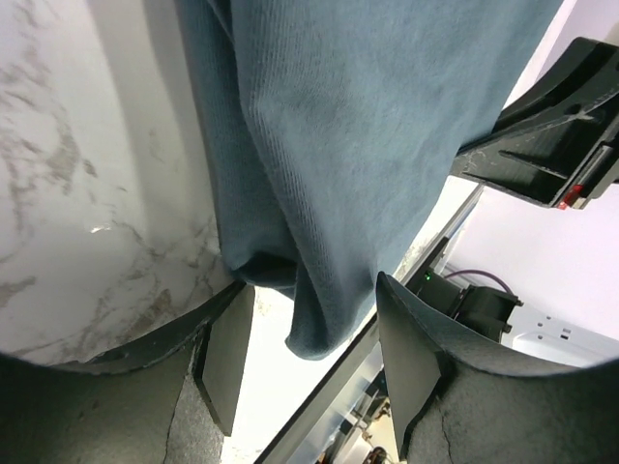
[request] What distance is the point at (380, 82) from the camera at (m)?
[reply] Close to 0.095 m.
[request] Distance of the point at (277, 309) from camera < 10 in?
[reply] yes
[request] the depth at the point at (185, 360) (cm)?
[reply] Estimated at 7.6 cm.
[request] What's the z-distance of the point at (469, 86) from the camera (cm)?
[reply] Looks like 14.7 cm.
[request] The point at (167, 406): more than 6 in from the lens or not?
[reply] no
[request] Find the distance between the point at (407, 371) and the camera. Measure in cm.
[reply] Approximately 9.5 cm.
